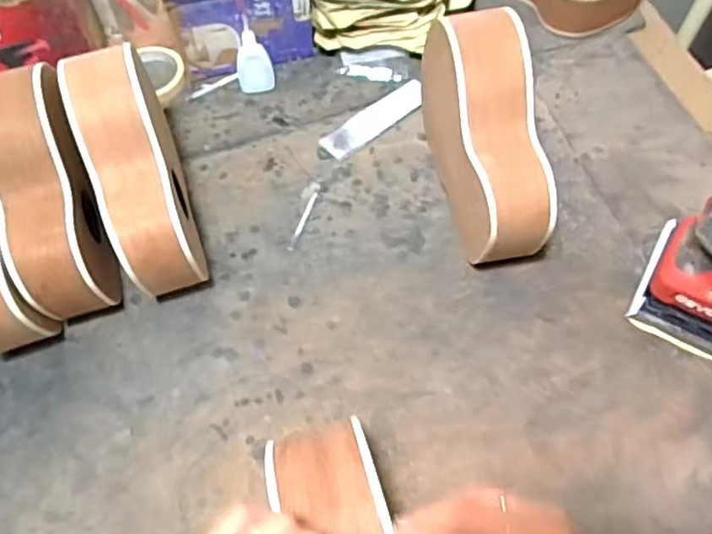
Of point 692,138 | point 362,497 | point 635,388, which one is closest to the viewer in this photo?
point 362,497

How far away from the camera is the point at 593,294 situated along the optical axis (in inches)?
24.85

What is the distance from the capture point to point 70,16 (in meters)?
0.685

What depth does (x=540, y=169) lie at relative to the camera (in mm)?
546

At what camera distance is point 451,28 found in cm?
56.0

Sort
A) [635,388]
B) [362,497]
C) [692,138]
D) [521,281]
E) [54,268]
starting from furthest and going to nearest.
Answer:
1. [692,138]
2. [521,281]
3. [635,388]
4. [54,268]
5. [362,497]

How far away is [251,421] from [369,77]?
1.468 feet

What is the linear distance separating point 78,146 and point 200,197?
168 mm

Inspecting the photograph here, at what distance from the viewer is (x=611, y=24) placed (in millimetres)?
800

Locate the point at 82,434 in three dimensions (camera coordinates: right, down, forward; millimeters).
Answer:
(-257, 157, 574)

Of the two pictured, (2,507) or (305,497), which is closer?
(305,497)

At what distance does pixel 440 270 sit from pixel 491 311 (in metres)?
0.067

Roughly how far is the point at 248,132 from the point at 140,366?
1.016ft

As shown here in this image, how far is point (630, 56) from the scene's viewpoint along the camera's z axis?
0.774 m

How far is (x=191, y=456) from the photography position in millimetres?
563

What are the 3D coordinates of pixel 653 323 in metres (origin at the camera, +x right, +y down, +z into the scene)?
(0.288, 0.055, 0.604)

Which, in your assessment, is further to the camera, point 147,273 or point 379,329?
point 379,329

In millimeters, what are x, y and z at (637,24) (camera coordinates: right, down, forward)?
(360, -310, 799)

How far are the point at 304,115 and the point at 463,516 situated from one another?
1.759ft

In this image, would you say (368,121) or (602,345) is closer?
(602,345)

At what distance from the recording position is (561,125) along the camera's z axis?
73.4 cm

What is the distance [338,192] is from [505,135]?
212mm

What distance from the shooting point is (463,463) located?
1.838 feet
